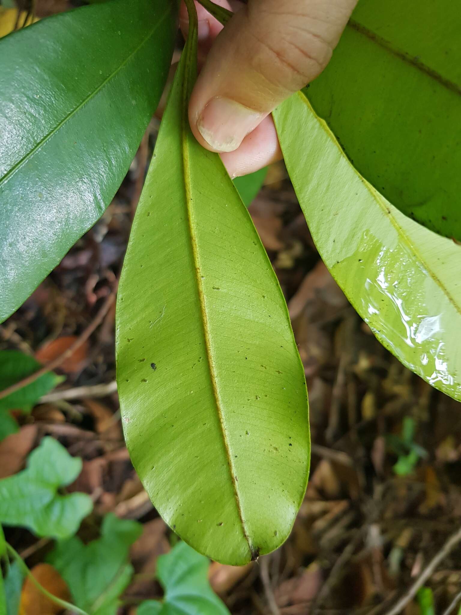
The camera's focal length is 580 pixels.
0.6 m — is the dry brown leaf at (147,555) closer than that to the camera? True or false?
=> True.
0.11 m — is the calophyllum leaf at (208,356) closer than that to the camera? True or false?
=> False.
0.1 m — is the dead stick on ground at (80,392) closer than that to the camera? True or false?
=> False.
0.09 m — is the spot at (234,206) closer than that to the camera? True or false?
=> False.
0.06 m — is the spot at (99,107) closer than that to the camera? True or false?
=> False.
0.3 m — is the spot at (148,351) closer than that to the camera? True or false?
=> True.
